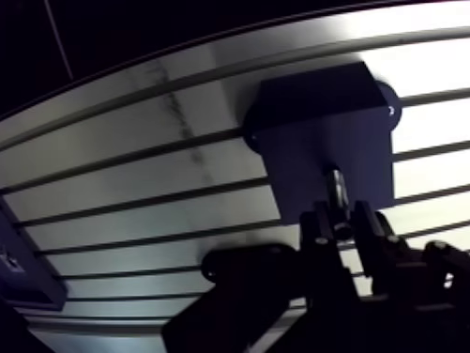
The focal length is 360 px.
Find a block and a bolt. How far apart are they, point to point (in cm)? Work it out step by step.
Block: at (327, 131), depth ≈ 19.3 cm
Bolt: at (335, 186), depth ≈ 18.9 cm
Offset in the image plane ≈ 3.0 cm
Depth offset = 19.3 − 18.9 = 0.4 cm
Total distance = √(offset in the image plane² + depth offset²) = √(3.0² + 0.4²) = 3.0 cm
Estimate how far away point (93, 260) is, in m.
0.38
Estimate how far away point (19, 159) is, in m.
0.29
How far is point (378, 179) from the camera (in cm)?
21.2
